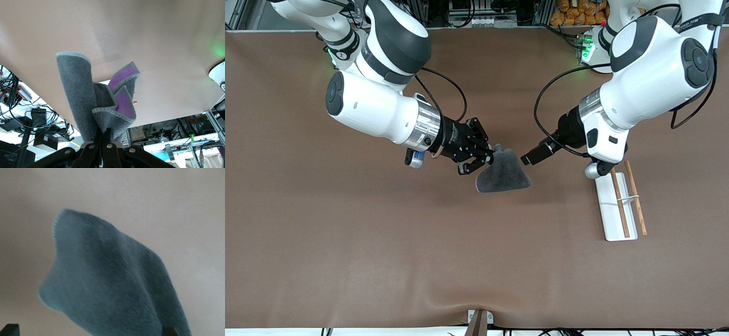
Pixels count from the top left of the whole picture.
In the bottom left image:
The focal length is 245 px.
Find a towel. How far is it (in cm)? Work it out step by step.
Location: (110, 282)
Edge pixels: (87, 331), (153, 252)
Size in pixels = sqrt((153 - 87)^2 + (331 - 252)^2) = 103 px
Physical size ≈ 8.4 cm
Depth = focal length * physical size / size in pixels = 245 * 8.4 / 103 = 20.0 cm
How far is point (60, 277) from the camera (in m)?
0.21
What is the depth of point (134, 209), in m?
0.59
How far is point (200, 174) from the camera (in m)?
0.62
